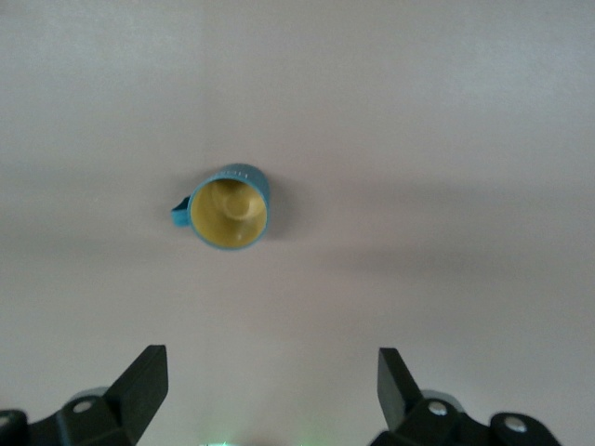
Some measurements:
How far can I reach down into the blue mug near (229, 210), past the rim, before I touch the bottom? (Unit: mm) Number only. 92
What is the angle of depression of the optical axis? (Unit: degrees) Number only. 72
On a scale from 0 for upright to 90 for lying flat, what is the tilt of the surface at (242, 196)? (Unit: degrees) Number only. 89
